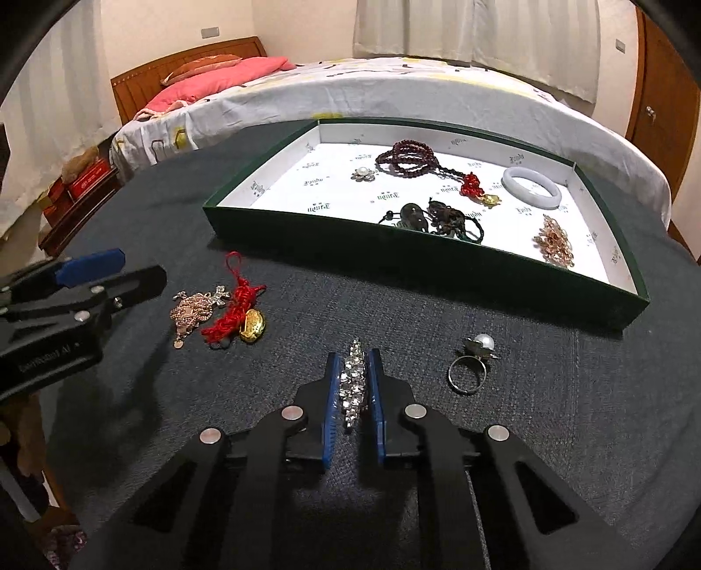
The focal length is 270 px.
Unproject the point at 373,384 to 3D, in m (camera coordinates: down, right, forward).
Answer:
(0.033, 0.007, 0.096)

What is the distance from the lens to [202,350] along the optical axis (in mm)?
139

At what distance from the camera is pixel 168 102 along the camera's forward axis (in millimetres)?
765

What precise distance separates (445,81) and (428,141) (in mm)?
268

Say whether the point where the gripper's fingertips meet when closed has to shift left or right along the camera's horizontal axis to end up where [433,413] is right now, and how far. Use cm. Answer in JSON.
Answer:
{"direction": "right", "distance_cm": 2.4}

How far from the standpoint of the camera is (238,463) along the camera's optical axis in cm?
5.9

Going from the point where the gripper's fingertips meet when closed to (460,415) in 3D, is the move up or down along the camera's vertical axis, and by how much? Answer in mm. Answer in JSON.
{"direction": "down", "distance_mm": 19}

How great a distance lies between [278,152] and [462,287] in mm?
224

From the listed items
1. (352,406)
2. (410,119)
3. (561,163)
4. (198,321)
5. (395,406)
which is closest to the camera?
(395,406)

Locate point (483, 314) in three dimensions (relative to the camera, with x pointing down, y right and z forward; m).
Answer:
(0.012, 0.073, 0.140)

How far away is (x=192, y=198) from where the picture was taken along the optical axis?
0.260 metres

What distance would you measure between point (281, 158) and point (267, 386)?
0.229 metres

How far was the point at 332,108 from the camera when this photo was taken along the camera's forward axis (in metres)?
0.474

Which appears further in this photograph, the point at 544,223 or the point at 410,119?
the point at 410,119

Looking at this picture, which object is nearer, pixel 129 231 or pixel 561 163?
pixel 561 163

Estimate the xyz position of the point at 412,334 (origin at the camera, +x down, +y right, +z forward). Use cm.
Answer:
(2.1, 3.1, 13.7)

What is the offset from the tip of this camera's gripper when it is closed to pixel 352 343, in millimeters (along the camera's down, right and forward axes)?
(-11, -2, 7)

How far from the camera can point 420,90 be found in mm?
396

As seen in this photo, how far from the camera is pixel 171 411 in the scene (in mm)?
115

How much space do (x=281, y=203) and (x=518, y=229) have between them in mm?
202

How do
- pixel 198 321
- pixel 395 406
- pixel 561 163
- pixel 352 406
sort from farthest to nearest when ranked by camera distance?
pixel 561 163, pixel 198 321, pixel 352 406, pixel 395 406

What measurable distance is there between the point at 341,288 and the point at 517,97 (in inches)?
19.87

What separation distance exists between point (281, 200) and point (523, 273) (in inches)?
7.91

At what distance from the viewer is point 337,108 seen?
47.1 centimetres

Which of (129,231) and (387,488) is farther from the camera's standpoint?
(129,231)

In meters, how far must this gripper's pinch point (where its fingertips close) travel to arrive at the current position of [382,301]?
0.042

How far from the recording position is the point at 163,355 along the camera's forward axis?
0.451 ft
